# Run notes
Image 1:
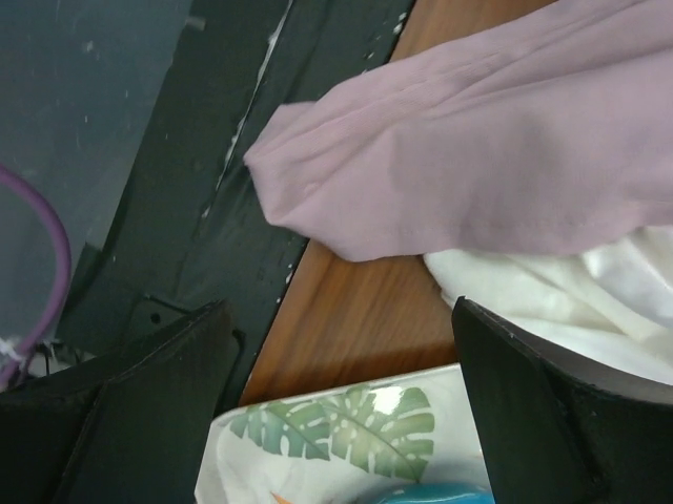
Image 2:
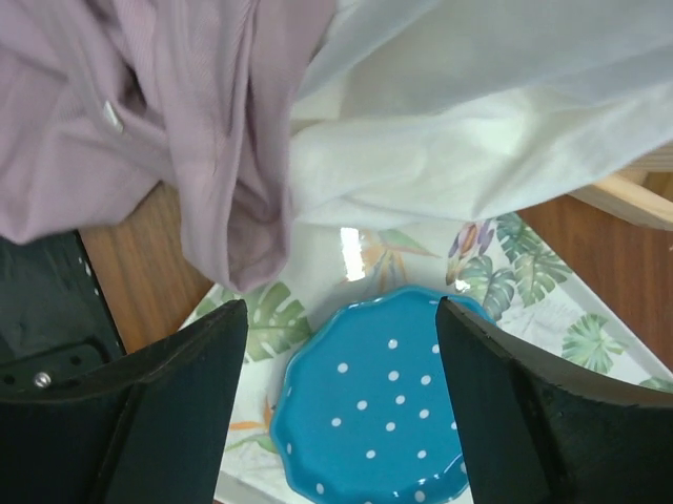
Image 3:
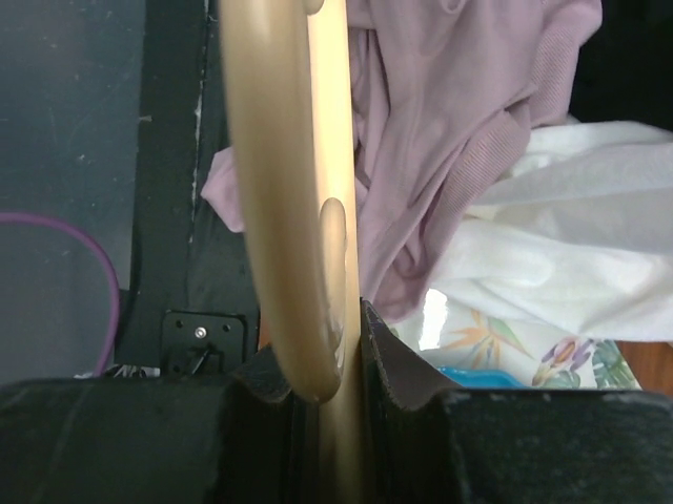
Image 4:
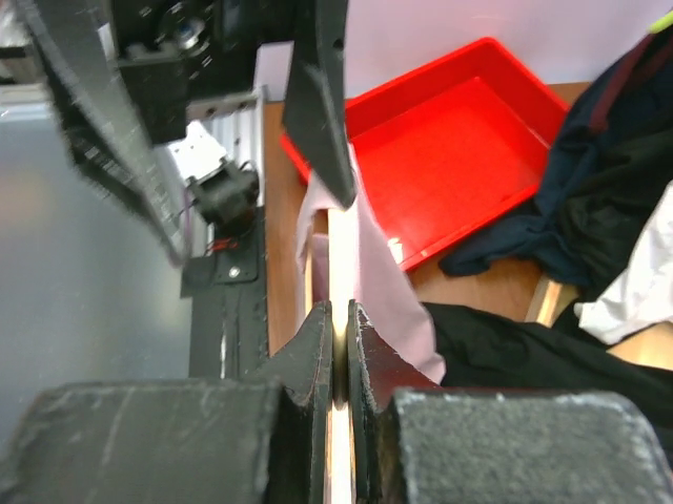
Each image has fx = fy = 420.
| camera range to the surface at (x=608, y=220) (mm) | 494 |
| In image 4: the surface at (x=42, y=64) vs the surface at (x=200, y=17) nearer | surface at (x=42, y=64) |
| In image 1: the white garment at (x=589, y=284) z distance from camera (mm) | 194 |
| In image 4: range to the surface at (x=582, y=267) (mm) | 534 |
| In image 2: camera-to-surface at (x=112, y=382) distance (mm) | 75 |
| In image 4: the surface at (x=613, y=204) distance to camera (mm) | 548 |
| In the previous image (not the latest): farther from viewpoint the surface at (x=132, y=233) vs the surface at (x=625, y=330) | surface at (x=132, y=233) |
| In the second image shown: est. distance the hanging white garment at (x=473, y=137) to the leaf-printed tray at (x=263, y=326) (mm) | 189 |
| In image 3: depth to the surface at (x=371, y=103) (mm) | 284 |
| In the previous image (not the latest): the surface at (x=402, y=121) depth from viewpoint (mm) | 274 |
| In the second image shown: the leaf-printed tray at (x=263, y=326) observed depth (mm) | 299 |
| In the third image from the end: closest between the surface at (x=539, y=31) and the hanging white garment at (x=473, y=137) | surface at (x=539, y=31) |
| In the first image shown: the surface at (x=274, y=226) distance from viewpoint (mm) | 247 |
